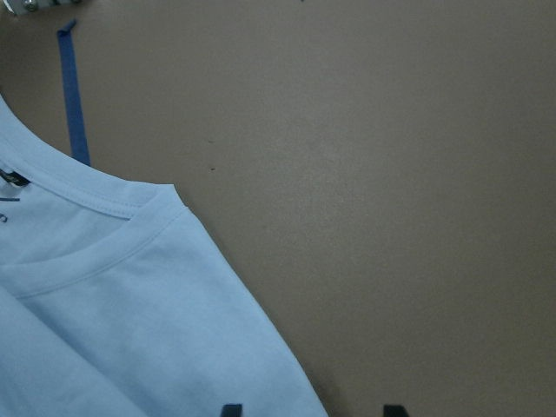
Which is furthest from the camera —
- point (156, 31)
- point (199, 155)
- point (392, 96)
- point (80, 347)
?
point (156, 31)

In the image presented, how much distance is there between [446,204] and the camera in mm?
234

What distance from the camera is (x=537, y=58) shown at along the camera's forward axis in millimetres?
295

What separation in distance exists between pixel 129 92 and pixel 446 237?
8.84 inches

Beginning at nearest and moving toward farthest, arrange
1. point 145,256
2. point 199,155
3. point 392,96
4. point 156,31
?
point 145,256 → point 199,155 → point 392,96 → point 156,31

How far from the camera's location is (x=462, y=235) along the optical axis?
224mm

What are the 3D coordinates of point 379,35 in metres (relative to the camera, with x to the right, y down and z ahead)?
(0.077, -0.132, 0.307)

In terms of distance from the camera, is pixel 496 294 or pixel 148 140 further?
pixel 148 140

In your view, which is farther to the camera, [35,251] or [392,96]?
[392,96]

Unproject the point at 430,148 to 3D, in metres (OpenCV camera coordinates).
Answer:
(0.096, -0.037, 0.254)

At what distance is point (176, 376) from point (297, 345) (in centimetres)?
5.8

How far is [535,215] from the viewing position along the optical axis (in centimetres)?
23.0

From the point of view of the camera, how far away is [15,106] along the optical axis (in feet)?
0.886

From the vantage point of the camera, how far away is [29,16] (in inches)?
12.29

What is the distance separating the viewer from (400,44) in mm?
302

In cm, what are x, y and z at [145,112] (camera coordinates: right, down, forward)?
(-8.9, -6.3, 26.7)

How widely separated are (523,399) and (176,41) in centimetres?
30.9

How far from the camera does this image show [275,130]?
10.25 inches

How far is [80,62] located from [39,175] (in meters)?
0.098

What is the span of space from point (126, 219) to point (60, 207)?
40 millimetres

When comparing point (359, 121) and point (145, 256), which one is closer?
point (145, 256)

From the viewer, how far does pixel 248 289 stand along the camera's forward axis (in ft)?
0.678
